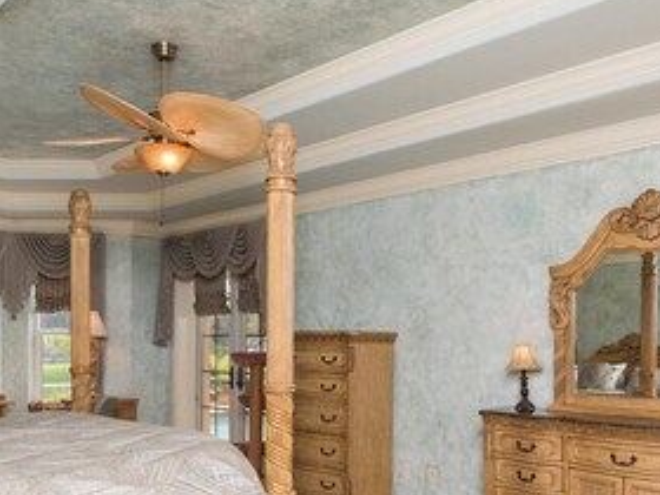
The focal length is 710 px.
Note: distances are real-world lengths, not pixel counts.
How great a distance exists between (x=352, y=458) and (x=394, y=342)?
91 cm

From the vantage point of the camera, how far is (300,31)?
3506 millimetres

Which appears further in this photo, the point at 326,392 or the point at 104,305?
the point at 104,305

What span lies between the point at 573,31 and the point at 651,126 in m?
1.07

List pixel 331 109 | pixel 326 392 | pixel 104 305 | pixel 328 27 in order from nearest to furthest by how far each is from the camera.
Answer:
pixel 328 27 → pixel 331 109 → pixel 326 392 → pixel 104 305

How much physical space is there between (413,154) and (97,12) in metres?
2.12

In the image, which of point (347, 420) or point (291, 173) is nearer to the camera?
point (291, 173)

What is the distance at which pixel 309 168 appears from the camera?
16.2ft

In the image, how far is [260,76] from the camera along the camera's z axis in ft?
13.2

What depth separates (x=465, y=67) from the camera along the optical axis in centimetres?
357

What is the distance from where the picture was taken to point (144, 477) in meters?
2.49

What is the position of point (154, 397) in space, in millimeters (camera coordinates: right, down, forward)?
(-1796, 1534, 6984)

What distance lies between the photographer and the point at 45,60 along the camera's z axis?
12.4 feet

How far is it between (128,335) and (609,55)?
5143mm

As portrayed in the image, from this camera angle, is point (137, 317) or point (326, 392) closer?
point (326, 392)

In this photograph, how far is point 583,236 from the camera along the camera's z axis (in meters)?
4.25

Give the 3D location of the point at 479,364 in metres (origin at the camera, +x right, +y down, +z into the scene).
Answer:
(0.98, 0.78, 4.64)

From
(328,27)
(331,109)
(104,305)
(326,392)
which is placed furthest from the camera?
(104,305)

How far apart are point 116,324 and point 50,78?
346cm

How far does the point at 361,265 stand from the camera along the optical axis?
5423mm

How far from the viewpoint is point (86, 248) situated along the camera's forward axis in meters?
4.23

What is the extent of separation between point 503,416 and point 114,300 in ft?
14.3

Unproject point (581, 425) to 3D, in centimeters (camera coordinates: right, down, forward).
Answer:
(131, 94, 368)
